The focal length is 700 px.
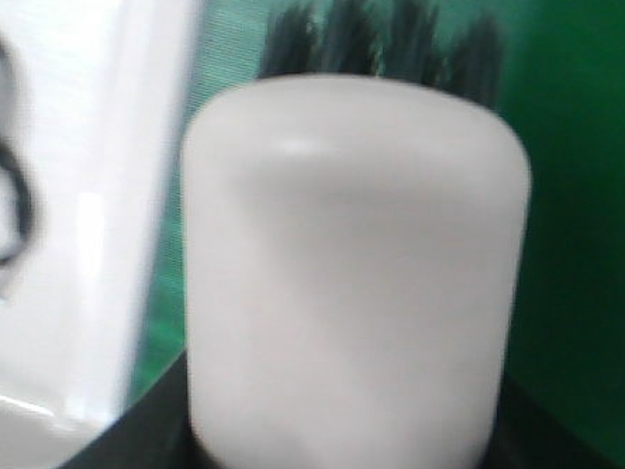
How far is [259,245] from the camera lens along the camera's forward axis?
8.6cm

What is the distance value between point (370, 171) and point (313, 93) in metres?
0.01

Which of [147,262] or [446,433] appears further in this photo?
[147,262]

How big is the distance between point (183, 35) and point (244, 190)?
180 millimetres

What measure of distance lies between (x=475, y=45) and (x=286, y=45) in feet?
0.39

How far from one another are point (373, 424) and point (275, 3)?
0.19 meters

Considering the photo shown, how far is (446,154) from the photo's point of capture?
0.264ft

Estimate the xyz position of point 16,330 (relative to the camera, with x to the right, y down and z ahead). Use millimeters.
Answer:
(-117, 38, 281)

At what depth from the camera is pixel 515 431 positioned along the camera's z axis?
0.305 feet

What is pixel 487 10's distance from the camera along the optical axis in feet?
0.74

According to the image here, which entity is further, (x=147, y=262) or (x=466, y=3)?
(x=147, y=262)

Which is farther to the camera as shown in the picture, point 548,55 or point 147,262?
point 147,262

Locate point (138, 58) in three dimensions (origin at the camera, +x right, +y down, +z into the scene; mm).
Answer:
(-63, -64, 251)

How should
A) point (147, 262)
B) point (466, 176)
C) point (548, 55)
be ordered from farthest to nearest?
point (147, 262) > point (548, 55) > point (466, 176)

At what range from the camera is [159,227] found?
0.26 metres

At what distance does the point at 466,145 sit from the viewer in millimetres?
81

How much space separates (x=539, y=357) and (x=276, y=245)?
0.595ft

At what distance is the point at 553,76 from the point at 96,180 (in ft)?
0.55

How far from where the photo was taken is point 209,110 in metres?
0.09

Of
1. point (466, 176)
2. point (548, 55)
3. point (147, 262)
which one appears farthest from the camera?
point (147, 262)

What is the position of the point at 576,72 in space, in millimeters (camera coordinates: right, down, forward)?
(85, -52, 223)

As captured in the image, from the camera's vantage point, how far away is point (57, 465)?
26.0 cm

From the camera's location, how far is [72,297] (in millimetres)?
275
